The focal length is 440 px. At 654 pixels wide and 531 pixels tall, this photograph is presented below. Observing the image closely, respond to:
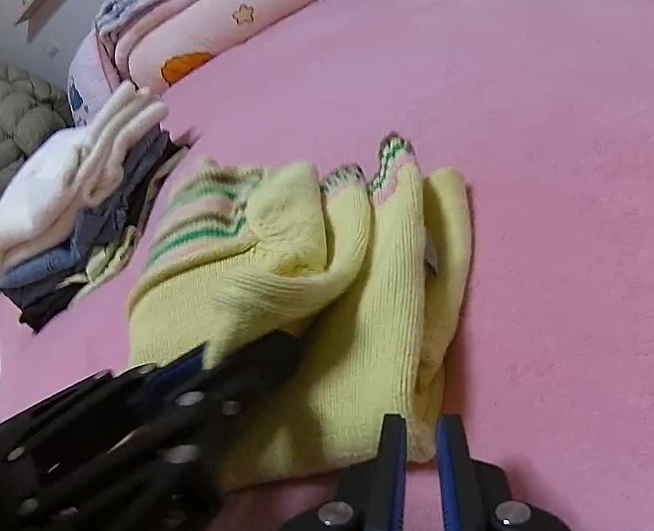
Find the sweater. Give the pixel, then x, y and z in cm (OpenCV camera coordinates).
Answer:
[348,285], at (0.8, 0.8, 17.1)

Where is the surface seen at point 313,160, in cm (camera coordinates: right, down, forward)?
(-1.4, -9.1, 37.7)

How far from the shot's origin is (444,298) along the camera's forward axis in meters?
0.183

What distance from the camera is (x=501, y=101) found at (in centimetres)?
28.9

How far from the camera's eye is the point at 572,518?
0.101 m

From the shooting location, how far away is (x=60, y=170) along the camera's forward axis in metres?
0.465

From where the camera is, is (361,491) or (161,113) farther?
(161,113)

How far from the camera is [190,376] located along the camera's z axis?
0.148 metres

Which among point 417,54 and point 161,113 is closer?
point 417,54

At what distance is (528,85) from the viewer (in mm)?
288

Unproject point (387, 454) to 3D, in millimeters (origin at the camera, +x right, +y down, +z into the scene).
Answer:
(13, 43, 94)

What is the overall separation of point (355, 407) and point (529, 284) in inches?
3.61

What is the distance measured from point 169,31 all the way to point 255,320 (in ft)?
4.495

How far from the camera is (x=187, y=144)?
0.663 m

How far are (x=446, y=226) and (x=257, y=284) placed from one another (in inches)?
4.08

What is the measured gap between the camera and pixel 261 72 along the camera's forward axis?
0.751 meters

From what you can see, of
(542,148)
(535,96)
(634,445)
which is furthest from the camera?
(535,96)
